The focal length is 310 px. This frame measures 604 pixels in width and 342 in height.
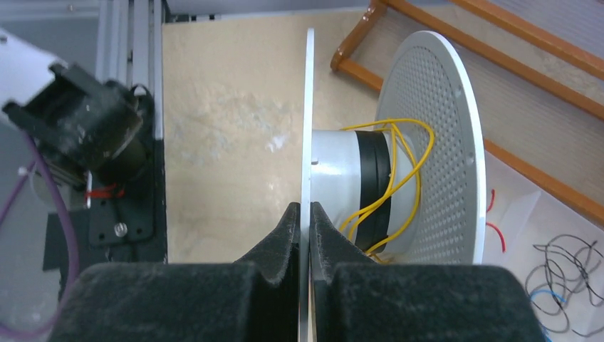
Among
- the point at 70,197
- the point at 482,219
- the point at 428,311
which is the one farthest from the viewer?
the point at 70,197

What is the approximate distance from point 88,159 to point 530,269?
49.6cm

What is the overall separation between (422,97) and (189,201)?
1.008ft

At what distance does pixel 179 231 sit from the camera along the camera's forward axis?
368 mm

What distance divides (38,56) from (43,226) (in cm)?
20.1

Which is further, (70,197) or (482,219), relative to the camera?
(70,197)

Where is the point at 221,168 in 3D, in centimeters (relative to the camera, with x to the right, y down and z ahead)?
(-11.2, -1.0, 40.1)

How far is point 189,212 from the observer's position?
377mm

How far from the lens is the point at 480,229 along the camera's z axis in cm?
11.8

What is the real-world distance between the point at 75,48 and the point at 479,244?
569mm

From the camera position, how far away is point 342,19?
0.517 m

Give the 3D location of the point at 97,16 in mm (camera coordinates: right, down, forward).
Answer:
(-327, -248, 474)

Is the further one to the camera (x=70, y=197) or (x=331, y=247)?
(x=70, y=197)

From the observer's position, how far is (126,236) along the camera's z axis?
0.349 m

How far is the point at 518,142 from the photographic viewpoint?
453mm

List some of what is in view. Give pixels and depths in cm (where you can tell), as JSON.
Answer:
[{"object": "yellow wire", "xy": [413, 169]}, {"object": "white sheet", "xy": [528, 207], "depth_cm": 37.2}, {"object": "spool", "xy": [439, 144], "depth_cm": 15.3}]

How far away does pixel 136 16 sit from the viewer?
0.479 m

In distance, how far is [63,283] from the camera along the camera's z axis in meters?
0.328
